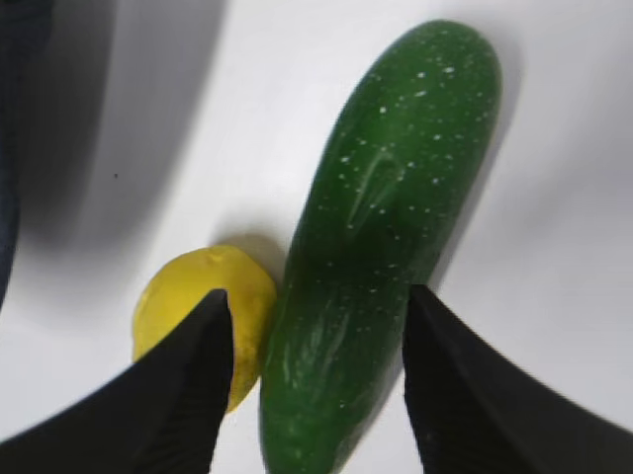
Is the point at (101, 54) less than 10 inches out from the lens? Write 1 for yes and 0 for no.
1
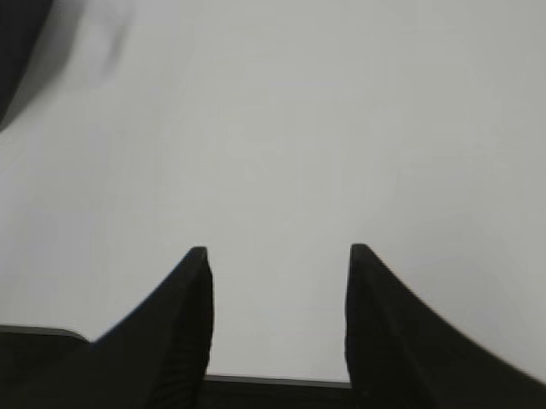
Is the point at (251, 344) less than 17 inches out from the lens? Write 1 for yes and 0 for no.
1
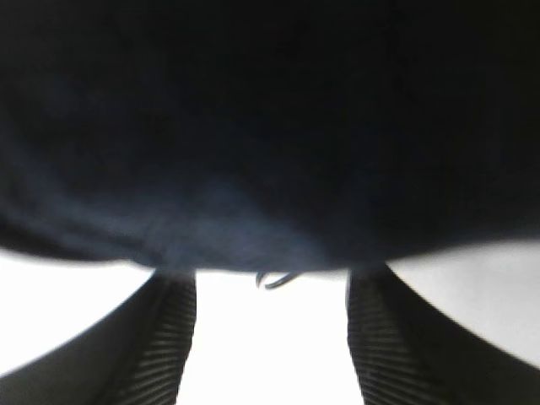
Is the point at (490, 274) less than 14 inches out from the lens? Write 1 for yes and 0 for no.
1
